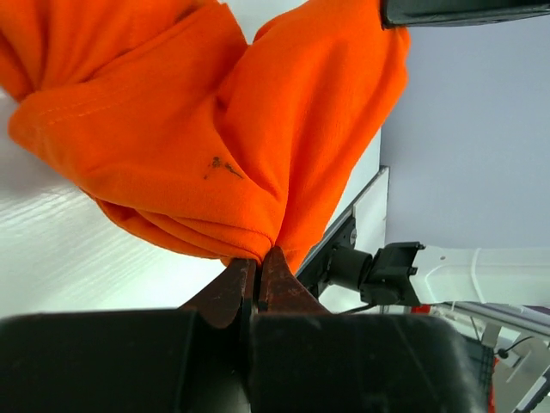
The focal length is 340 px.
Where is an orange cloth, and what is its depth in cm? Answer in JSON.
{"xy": [216, 145], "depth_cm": 13.5}
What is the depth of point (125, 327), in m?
0.03
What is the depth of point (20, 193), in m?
0.17
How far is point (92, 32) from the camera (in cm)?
16.4
